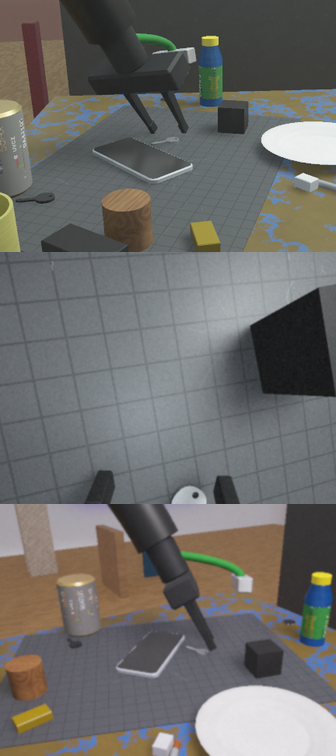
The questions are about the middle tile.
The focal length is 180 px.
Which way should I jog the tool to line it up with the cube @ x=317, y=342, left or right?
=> right
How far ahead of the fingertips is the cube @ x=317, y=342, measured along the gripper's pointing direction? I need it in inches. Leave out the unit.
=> 0.5
